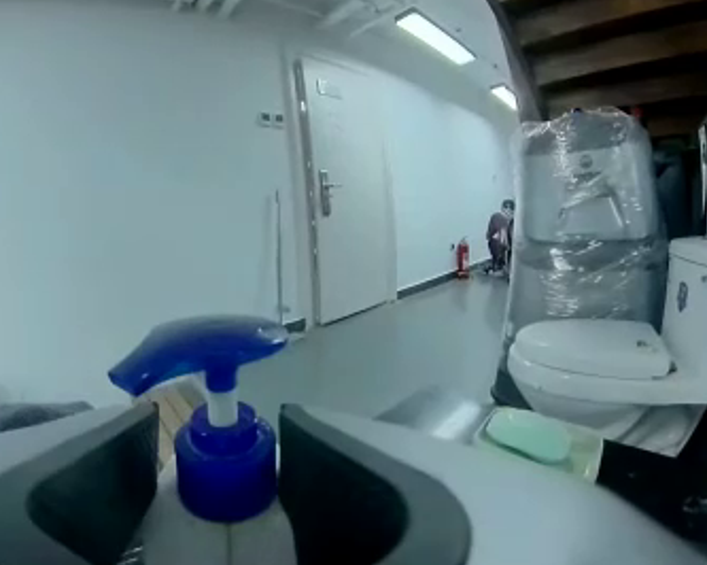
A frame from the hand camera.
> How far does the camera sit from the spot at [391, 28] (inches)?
Around 105.0 inches.
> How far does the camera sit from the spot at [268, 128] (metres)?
Around 1.929 metres.
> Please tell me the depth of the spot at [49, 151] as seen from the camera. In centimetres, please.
Around 96.5 centimetres.
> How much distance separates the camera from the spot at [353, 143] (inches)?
Around 98.3 inches.
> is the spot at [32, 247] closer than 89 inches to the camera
Yes.
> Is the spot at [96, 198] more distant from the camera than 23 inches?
Yes.
